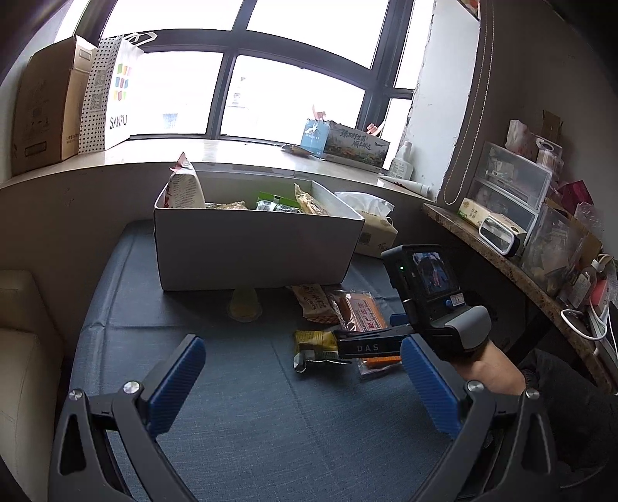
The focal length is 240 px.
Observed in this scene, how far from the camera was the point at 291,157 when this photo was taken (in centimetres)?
70.6

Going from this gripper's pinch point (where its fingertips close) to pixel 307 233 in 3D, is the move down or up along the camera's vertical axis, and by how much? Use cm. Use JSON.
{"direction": "up", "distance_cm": 8.1}

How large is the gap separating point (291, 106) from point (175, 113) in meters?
0.52

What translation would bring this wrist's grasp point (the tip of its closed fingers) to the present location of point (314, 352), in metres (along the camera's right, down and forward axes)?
(0.010, 0.056, 0.112)

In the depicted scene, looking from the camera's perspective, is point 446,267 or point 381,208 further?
point 381,208

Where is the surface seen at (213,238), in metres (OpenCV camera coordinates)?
(-0.111, -0.035, 0.271)

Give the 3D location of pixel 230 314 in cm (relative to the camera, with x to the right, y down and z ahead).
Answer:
(-9.5, 5.9, 28.6)

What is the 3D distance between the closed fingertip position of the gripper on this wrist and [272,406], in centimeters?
12.5

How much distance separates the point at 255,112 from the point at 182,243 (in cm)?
89.4

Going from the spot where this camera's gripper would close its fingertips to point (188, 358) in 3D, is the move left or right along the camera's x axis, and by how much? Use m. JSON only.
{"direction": "left", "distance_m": 0.052}

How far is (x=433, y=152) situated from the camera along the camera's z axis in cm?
72.1

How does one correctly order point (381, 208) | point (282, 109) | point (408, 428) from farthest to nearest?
point (282, 109), point (381, 208), point (408, 428)

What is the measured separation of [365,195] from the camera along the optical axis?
0.46 meters

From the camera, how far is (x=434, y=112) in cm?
67.0

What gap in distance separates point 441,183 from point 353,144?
1.207 feet

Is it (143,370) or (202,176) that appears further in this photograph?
(202,176)

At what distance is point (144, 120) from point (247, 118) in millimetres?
463

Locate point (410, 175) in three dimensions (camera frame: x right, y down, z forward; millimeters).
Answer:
(415, -366, 823)

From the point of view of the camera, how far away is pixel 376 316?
33.1cm

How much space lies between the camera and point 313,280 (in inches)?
14.68

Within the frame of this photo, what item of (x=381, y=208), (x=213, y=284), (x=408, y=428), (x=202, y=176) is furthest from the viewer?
(x=381, y=208)

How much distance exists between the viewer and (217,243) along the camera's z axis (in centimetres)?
27.6

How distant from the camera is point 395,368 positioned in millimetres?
270

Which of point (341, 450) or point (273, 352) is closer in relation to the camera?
point (341, 450)

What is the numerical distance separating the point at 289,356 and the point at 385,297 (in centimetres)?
21.6

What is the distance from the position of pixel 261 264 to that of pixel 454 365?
25.8 cm

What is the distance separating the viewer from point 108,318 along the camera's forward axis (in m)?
0.21
